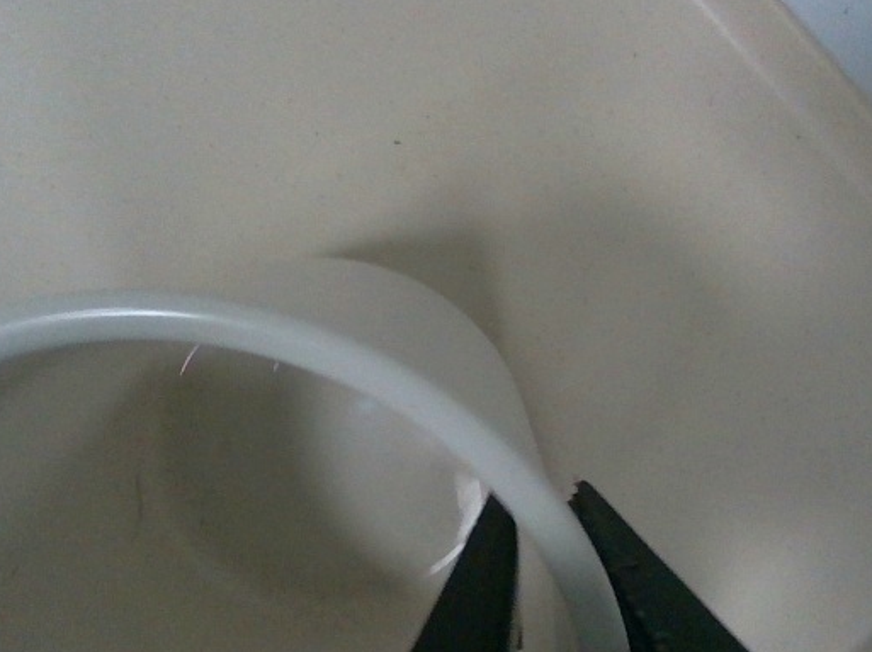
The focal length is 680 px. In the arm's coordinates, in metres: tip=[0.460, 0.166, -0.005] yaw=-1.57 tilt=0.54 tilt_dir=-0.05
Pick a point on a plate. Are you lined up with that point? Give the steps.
Plate: pixel (730, 269)
Where the gripper would land: (482, 440)
Error right in the image ≈ 0.059 m
Error up in the image ≈ 0.042 m
Image right, in the arm's axes = (cos(yaw), sin(yaw)) = (cos(-1.57), sin(-1.57)) = (0.001, -1.000)
Image up, in the arm's axes = (-sin(yaw), cos(yaw)) = (1.000, 0.001)
Move = error right × image right + error up × image up = 0.059 × (0.001, -1.000) + 0.042 × (1.000, 0.001) = (0.042, -0.059) m
Goal = tip + move = (0.460, 0.166) + (0.042, -0.059) = (0.502, 0.107) m
Length of the move = √(0.042² + (-0.059)²) = 0.072 m
Lined up (within 0.02 m)? 0.072 ≥ 0.02, so no
